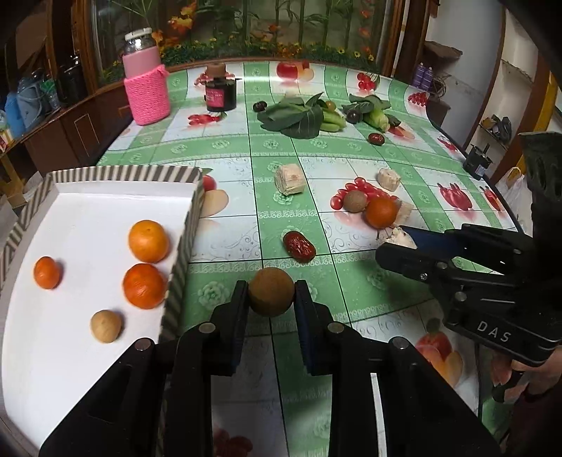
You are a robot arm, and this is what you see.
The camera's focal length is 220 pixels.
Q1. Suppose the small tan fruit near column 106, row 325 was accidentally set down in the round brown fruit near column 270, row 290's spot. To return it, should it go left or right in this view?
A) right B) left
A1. B

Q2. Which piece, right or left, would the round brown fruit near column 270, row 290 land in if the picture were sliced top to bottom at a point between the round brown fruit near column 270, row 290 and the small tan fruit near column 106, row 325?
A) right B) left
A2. A

